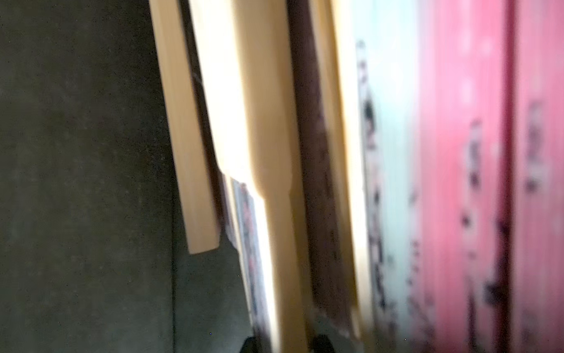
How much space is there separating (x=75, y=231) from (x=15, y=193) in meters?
0.022

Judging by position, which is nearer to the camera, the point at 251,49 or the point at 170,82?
the point at 251,49

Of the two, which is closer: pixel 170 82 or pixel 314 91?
pixel 314 91

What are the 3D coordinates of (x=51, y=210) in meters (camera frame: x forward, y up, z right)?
(0.098, -0.011, -0.082)

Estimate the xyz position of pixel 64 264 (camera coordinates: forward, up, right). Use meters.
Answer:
(0.097, -0.029, -0.077)

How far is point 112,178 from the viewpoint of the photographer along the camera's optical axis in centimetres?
12.2

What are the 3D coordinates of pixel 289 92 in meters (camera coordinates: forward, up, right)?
(0.061, 0.017, 0.002)

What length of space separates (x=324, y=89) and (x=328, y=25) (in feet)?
0.037

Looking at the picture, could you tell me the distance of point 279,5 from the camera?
0.193ft

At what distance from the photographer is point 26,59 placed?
102 millimetres

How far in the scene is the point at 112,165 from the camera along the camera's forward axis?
4.87 inches

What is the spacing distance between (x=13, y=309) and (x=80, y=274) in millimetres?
21

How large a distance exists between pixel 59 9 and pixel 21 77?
0.120ft

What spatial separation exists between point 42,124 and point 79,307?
0.063 meters

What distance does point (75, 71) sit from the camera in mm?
117

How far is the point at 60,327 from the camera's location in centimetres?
9.2

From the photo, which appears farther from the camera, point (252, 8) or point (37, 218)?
point (37, 218)

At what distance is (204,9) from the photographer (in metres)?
0.069

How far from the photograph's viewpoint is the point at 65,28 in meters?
0.118

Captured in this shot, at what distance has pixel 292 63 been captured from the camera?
63 mm
